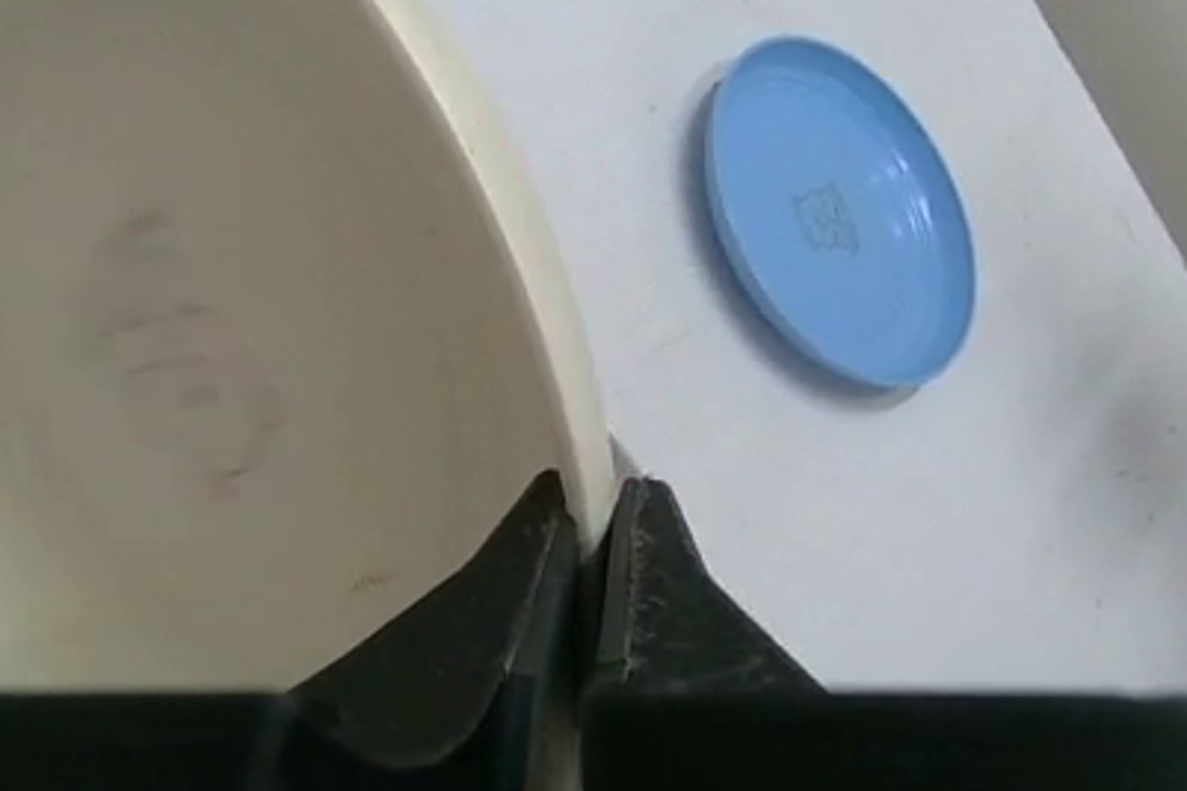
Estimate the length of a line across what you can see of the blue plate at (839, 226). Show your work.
Real size ≈ 19.9 cm
Opposite edges: (747, 51), (928, 377)
Apparent size = √((928 - 747)² + (377 - 51)²) = 373 px
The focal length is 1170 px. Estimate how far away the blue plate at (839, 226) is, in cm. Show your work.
Depth = focal length · real size / apparent size = 1170 · 19.9 / 373 = 62.4 cm
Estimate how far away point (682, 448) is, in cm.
52.3
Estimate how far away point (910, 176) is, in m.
0.683
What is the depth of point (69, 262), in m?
0.207
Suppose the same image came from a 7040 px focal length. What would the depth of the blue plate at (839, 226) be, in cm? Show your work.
Depth = focal length · real size / apparent size = 7040 · 19.9 / 373 = 375.6 cm
